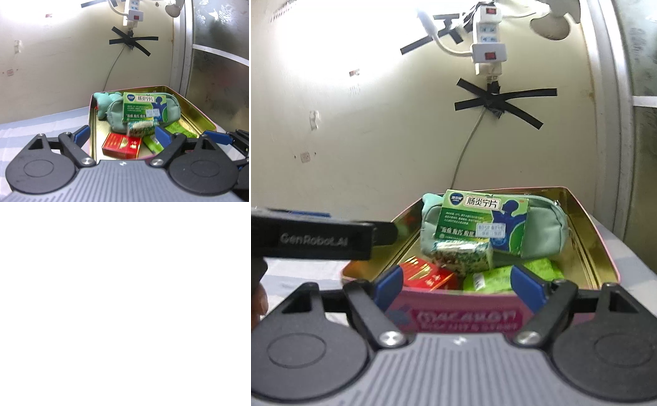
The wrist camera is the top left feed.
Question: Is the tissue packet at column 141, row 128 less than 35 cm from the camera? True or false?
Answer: True.

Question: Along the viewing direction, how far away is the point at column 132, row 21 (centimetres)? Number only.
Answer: 36.7

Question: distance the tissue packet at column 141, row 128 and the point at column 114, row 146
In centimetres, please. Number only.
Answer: 7.4

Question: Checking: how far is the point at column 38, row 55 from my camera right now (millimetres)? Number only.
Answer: 314

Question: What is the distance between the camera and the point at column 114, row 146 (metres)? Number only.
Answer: 0.254

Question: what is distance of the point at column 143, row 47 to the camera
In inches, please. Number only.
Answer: 18.5

